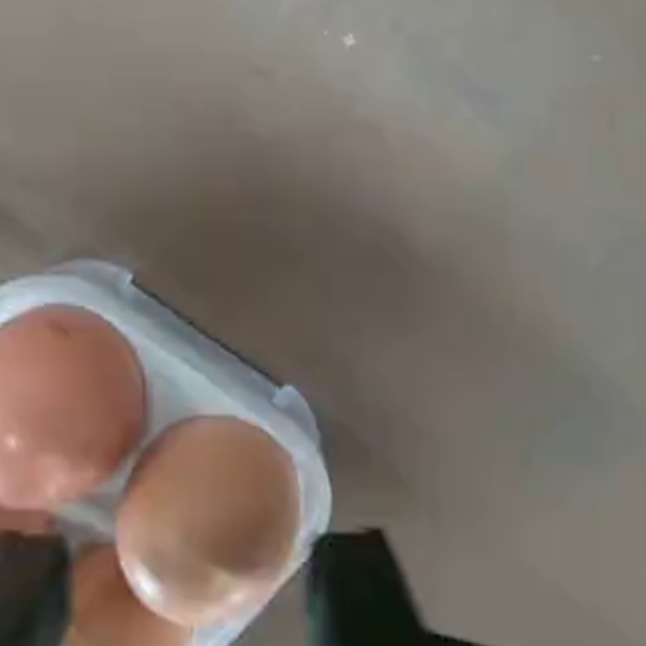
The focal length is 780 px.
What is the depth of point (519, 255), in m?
0.20
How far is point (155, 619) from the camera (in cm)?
19.1
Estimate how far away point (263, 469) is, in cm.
18.1
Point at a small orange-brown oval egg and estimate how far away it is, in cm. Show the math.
Pixel: (207, 521)
Endpoints: (171, 619), (246, 423)
Size in the image = √((246 - 171)² + (619 - 423)²) = 210 px
True size ≈ 4.7 cm
Distance = focal length × true size / size in the image = 780 × 4.7 / 210 = 17.5 cm
